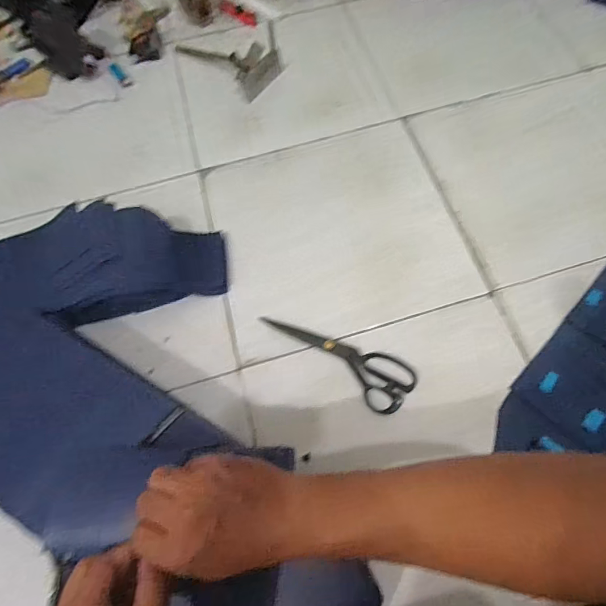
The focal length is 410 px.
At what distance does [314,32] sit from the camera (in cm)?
90.3

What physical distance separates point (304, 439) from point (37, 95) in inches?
36.37

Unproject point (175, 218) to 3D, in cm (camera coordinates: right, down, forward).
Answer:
(-20.1, -13.5, 69.0)

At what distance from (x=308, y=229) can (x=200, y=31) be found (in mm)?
588

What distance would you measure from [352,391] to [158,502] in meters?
0.32

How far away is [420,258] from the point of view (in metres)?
0.65

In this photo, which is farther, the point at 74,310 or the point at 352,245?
the point at 352,245

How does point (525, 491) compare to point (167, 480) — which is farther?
point (167, 480)

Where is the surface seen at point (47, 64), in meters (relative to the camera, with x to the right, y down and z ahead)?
(-0.540, -0.510, 0.953)

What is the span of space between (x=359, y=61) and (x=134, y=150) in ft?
1.62

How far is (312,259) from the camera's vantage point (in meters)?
0.69

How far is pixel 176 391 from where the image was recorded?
0.59 meters

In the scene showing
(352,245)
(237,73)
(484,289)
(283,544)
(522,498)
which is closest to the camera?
(522,498)

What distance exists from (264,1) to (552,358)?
3.220 feet

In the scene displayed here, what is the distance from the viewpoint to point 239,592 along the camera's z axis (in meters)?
0.39

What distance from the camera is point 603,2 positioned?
2.894 feet

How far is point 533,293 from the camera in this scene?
59.2 centimetres

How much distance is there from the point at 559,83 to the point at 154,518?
947 mm

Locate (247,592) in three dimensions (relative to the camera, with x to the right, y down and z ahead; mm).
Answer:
(-52, 283, 394)

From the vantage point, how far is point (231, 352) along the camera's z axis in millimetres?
622

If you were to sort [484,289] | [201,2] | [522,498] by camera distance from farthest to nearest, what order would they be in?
[201,2], [484,289], [522,498]

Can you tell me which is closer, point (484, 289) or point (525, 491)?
point (525, 491)

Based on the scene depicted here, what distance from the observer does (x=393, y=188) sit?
2.334ft
